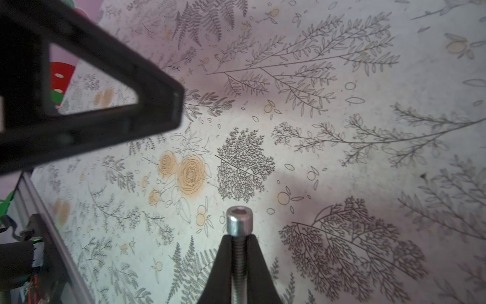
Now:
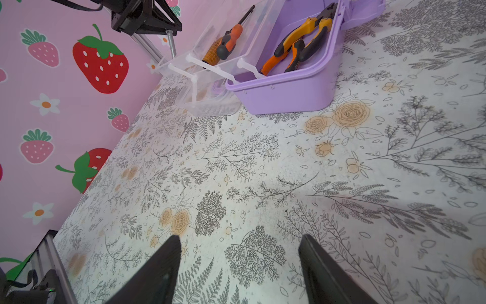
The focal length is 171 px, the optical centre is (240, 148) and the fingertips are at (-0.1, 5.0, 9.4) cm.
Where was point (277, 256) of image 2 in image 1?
[402, 259]
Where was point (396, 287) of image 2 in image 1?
out of view
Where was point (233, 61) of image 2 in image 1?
out of view
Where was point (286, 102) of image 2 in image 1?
out of view
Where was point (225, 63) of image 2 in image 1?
out of view
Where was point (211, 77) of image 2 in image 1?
out of view
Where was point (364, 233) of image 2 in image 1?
out of view
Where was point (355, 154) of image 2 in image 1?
out of view
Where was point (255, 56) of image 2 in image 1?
out of view
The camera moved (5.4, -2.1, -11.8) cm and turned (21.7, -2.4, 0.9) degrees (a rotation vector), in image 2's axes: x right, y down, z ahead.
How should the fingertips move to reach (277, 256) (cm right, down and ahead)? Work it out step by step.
Match in image 1: (402, 259)
Lens distortion: small
Corrected for the turn = (402, 259) rotated by (-21.7, 2.4, -0.9) degrees = (501, 397)
Disparity in x = 501 - 277 = 224 px
Pixels from centre = 501 - 240 = 261 px
Depth = (focal length * move right - pixels from centre * move ahead) / disparity = (171 * 5.4 - 261 * (-11.8)) / 224 = (923.4 - (-3079.8)) / 224 = 4003.2 / 224 = 17.9 cm
Right of the camera: about 3.8 cm
Down from the camera: about 10.6 cm
Offset = (right, down, depth) - fingertips = (3.8, 10.6, 17.9) - (-0.1, 5.0, 9.4) = (3.9, 5.6, 8.5) cm
Between the fingers? no
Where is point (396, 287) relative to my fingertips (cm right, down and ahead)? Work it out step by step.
Match in image 1: out of view, so can't triangulate
Depth: about 12.8 cm
Right of the camera: about 11.7 cm
Down from the camera: about 9.8 cm
Offset = (right, down, depth) - fingertips = (11.7, 9.8, 12.8) - (-0.1, 5.0, 9.4) = (11.8, 4.8, 3.4) cm
Between the fingers? no
